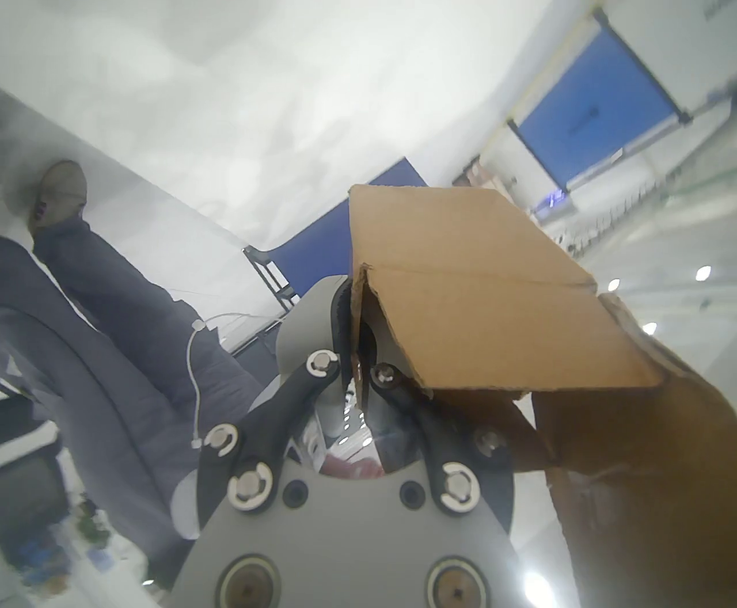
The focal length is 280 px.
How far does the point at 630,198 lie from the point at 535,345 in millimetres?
6106

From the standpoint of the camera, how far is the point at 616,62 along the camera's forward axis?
197.9 centimetres

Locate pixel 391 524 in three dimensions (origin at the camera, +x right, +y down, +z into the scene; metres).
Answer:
(0.007, 0.044, 0.053)

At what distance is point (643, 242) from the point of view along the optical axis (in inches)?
176.62

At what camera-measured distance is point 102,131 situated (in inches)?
6.92

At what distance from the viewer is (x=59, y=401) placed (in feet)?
1.64

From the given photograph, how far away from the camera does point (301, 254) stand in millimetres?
588

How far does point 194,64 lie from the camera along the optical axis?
0.18m

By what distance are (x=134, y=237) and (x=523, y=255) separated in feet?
4.83

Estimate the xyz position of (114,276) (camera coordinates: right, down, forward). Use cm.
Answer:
(-67.3, -7.6, 73.1)

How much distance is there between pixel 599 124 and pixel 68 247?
3829mm

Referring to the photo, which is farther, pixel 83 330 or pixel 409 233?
pixel 83 330

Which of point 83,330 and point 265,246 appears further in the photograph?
point 83,330

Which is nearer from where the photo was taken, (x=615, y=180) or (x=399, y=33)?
(x=399, y=33)

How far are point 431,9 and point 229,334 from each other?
3.72 m

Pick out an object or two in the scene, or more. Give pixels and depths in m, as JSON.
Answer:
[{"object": "carton", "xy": [478, 288], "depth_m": 0.094}]

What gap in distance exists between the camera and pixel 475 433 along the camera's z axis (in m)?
0.07

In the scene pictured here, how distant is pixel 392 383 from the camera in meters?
0.09
